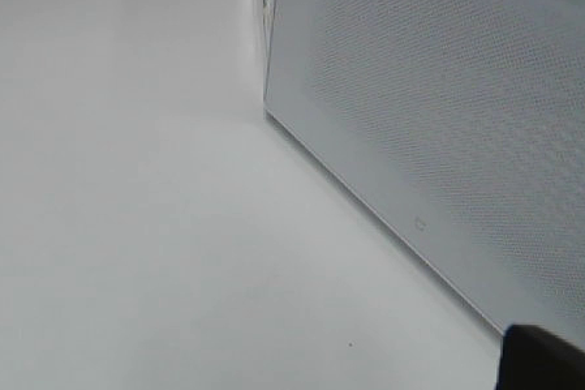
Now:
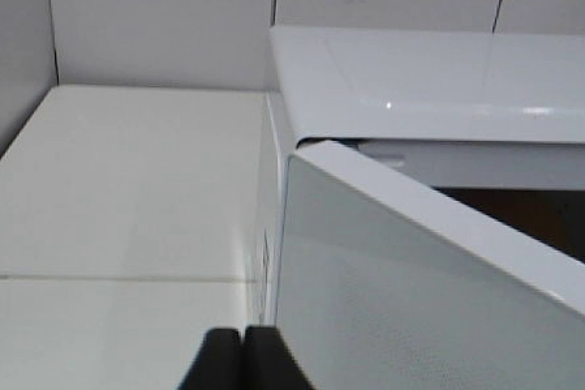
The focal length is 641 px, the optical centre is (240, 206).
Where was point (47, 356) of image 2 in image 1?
[68, 32]
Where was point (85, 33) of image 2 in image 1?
out of view
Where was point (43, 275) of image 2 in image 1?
out of view
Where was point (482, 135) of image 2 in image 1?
out of view
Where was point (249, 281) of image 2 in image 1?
out of view
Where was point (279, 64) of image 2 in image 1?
out of view
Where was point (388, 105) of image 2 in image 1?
out of view
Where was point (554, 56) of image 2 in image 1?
out of view
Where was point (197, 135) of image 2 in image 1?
out of view
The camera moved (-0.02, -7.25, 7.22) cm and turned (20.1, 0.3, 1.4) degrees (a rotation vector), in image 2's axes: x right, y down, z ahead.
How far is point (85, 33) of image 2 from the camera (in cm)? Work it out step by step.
Same point in image 1: out of view, so can't triangulate
Estimated depth ≈ 108.0 cm
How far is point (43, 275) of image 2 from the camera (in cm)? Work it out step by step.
Same point in image 1: out of view, so can't triangulate
Estimated depth ≈ 67.8 cm
